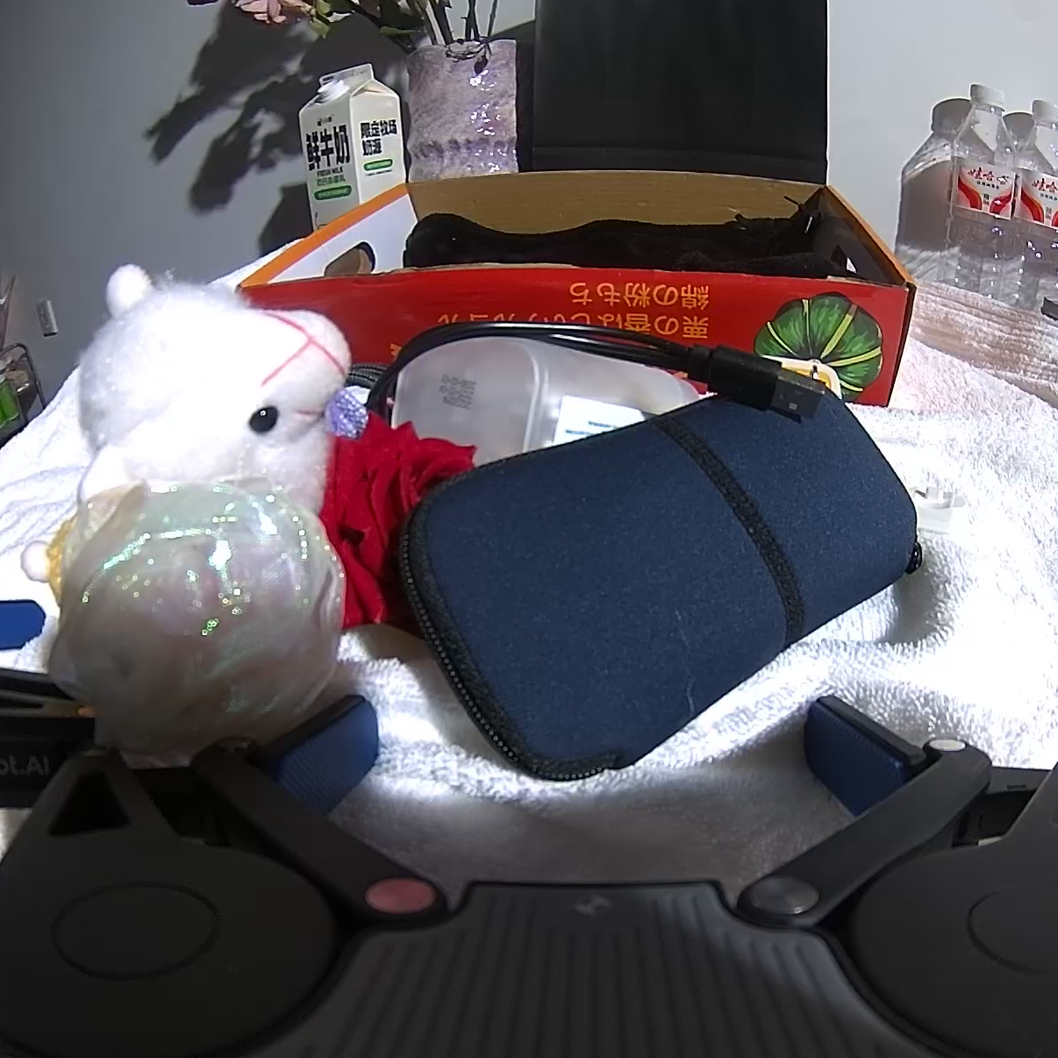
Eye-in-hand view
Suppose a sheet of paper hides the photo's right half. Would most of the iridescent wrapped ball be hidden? no
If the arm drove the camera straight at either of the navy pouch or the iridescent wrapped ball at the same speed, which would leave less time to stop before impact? the iridescent wrapped ball
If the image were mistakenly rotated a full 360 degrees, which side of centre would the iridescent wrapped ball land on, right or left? left
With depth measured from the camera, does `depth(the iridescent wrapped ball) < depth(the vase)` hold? yes
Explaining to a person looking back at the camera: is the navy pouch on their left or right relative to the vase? left
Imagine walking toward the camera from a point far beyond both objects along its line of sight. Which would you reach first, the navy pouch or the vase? the vase
